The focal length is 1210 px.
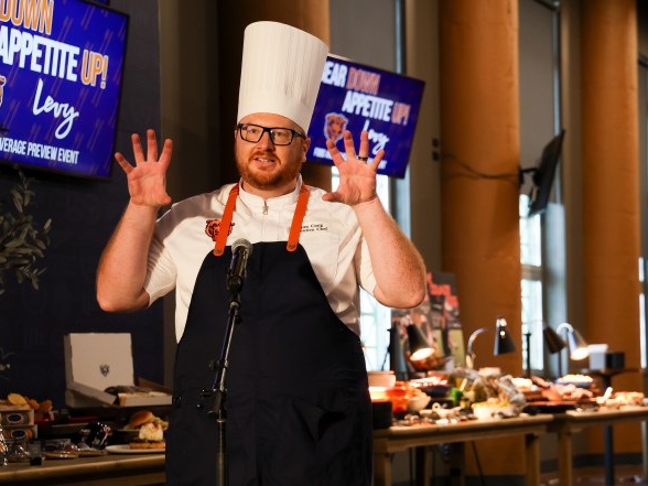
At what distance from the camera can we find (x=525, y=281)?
10284 mm

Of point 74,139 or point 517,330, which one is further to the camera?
point 517,330

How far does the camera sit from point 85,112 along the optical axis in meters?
4.60

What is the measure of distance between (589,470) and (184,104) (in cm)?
602

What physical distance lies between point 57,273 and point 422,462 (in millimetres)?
2259

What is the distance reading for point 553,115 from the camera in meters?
10.7

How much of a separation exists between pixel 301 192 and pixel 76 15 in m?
2.23

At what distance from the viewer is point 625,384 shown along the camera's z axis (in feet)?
35.7

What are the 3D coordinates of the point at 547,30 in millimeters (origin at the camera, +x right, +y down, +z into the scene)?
(1971, -1878, 10682)

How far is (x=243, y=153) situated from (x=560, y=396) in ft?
15.1

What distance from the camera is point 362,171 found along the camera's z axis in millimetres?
2394

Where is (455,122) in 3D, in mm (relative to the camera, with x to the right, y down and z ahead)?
(948, -865, 8708)

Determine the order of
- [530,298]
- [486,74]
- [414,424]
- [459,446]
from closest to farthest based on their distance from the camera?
[414,424] → [459,446] → [486,74] → [530,298]

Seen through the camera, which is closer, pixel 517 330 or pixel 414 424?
pixel 414 424

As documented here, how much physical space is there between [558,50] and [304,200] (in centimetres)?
871

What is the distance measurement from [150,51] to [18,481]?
2393 millimetres

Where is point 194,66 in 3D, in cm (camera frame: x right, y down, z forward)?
(-68, -93, 639)

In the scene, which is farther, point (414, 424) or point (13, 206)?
point (414, 424)

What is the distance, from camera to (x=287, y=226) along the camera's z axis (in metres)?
2.52

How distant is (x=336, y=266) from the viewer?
2.49 meters

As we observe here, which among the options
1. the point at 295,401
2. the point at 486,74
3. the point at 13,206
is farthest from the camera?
the point at 486,74

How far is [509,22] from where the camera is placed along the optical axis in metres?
8.84

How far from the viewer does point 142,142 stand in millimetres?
4998
